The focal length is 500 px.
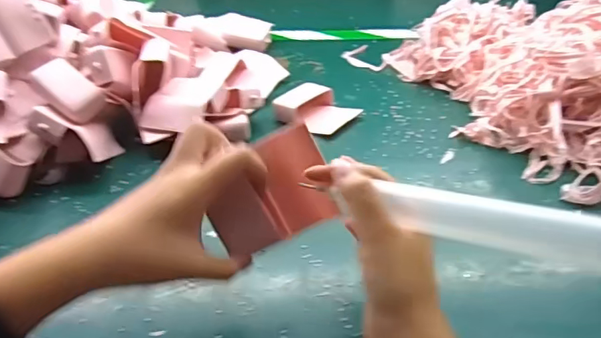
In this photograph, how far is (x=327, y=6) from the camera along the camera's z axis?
1895 millimetres

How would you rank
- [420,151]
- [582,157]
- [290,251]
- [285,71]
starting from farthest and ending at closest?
[285,71] → [420,151] → [582,157] → [290,251]

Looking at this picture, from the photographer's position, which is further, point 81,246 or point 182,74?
point 182,74

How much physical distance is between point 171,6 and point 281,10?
39.9 cm

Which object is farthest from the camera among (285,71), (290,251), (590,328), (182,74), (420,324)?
(285,71)

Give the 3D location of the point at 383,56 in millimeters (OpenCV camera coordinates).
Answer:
(119, -162, 723)

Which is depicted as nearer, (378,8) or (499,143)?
(499,143)

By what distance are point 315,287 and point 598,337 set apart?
201 millimetres

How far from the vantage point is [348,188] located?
0.284 meters

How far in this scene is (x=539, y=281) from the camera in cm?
37.7

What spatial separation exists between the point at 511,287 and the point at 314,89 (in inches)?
13.09

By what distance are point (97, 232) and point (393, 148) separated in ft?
1.147

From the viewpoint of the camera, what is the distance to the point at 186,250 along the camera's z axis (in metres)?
0.303

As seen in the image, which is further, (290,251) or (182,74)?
(182,74)

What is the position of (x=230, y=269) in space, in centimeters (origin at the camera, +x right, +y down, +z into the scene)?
(-4.5, 6.5, 32.0)

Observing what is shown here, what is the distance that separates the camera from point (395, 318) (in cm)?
26.5

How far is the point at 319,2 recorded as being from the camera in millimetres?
1892

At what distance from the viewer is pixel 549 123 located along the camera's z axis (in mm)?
499

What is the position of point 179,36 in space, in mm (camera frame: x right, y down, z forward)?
(-148, -162, 621)

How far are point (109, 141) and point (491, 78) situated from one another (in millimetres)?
435

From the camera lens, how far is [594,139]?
0.488 metres

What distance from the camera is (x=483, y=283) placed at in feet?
1.242

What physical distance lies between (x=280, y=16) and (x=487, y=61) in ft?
4.625
